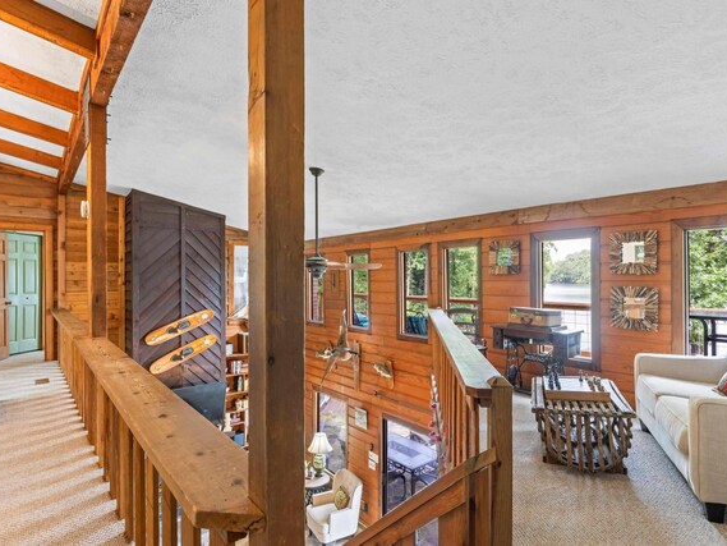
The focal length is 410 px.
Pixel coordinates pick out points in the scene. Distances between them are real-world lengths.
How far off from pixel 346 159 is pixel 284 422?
10.9 feet

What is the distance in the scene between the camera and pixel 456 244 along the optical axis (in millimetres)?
5768

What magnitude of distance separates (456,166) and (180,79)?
236cm

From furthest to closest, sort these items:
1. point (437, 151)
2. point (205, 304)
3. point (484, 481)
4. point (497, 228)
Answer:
point (205, 304) → point (497, 228) → point (437, 151) → point (484, 481)

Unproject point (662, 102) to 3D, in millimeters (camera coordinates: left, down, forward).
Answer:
(-1766, -1002, 2385)

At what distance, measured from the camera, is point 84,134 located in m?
3.51

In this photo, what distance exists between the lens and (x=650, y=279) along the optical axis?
12.8ft

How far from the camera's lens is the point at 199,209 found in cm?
655

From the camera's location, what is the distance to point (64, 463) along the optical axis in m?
2.41

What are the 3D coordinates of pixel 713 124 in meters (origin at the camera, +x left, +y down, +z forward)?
(-2.27, -0.96, 2.61)

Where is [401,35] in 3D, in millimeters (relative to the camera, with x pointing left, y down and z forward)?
(-191, -1171, 2036)

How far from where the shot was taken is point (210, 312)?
21.5 ft

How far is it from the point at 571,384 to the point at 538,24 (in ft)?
8.01

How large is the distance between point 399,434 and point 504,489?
626 centimetres

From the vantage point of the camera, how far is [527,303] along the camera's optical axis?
15.9 ft

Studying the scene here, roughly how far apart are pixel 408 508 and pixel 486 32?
6.84 feet

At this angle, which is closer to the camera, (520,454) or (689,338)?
(520,454)

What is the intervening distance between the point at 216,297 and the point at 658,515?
20.3ft

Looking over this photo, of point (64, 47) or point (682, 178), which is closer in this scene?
point (64, 47)

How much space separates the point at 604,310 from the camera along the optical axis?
4.23 m

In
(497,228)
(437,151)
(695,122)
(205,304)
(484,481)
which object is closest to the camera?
(484,481)

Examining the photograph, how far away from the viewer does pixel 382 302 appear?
692 centimetres

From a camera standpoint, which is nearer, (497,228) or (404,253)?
(497,228)
